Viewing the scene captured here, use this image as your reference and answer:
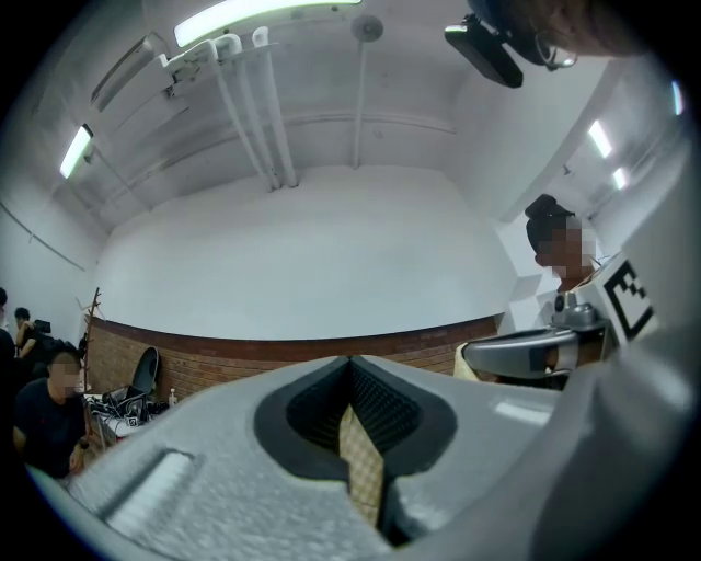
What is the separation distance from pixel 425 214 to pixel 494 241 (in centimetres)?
62.9

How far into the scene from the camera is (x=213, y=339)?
0.989m

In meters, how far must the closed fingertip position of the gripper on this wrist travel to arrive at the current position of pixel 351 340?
1.001

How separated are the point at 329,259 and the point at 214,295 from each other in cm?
89.6

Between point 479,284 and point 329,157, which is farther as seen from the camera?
point 329,157

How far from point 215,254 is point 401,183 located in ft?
6.004

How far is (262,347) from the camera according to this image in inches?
39.40

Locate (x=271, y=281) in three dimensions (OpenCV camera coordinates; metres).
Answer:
(-0.544, 0.019, 1.060)

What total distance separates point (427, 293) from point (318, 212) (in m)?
1.053

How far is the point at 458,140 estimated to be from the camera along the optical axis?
125.5 centimetres

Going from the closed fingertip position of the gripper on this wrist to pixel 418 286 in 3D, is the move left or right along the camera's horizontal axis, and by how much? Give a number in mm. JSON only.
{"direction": "right", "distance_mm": 453}

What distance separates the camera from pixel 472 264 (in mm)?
1162

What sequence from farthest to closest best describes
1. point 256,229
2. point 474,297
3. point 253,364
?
point 256,229 → point 474,297 → point 253,364

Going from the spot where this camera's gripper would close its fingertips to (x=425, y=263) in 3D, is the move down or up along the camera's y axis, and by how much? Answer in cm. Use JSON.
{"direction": "up", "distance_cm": 16.2}

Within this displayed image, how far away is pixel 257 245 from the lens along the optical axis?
116.5 centimetres

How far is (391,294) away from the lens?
104.9 centimetres

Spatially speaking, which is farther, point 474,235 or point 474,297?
point 474,235

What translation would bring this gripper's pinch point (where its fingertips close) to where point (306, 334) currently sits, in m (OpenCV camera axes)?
(-0.276, 0.284, 0.829)

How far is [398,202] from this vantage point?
1.378 metres

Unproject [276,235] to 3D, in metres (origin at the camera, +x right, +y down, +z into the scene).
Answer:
(-0.582, -0.339, 1.206)

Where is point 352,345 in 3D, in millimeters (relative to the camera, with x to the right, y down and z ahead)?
(7, 441, 1033)

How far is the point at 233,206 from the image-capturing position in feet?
4.374

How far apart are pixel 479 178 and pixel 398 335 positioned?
1609mm

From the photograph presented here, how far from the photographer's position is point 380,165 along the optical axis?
63.24 inches

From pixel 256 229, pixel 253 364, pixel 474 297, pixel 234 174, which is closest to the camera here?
pixel 253 364

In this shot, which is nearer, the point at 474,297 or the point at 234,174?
the point at 474,297

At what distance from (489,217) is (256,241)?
1946 millimetres
